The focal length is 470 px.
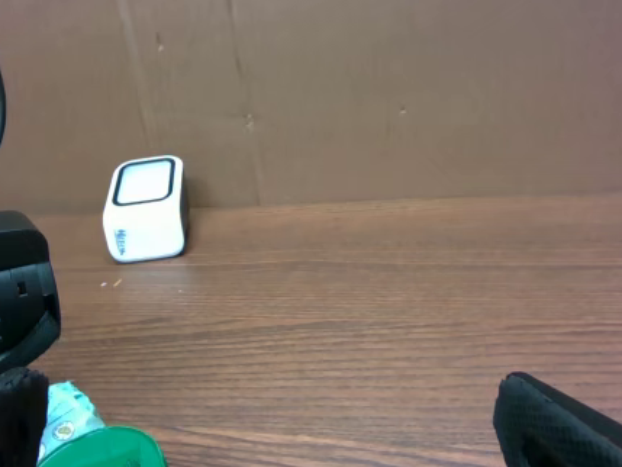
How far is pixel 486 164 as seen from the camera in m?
0.588

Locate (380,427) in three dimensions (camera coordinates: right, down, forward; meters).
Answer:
(0.044, 0.125, 0.310)

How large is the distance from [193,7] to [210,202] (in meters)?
0.255

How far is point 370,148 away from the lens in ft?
1.962

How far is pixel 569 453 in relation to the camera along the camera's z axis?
3.02 inches

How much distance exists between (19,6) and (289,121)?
39.0cm

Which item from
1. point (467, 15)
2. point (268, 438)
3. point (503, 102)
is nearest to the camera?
point (268, 438)

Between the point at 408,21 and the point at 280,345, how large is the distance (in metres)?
0.381

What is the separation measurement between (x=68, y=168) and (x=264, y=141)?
1.020ft

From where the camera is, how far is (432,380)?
13.50 inches

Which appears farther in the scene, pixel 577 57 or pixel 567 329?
pixel 577 57

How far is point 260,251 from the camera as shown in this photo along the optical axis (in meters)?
0.535

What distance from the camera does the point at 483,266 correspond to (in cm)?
46.8

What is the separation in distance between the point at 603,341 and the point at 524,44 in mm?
326

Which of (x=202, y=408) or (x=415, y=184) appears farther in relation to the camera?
(x=415, y=184)

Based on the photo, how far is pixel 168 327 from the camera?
0.423 metres

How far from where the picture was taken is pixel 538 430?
0.084 meters

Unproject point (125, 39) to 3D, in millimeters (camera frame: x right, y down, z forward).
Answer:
(-239, -249, 578)

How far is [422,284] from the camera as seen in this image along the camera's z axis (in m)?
0.449

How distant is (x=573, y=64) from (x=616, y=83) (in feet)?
0.168

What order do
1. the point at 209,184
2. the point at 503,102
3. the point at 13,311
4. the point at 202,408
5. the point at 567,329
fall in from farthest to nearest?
the point at 209,184, the point at 503,102, the point at 567,329, the point at 202,408, the point at 13,311

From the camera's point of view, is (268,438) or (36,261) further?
(268,438)

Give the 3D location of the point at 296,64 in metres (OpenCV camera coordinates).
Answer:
(-0.019, -0.204, 0.564)
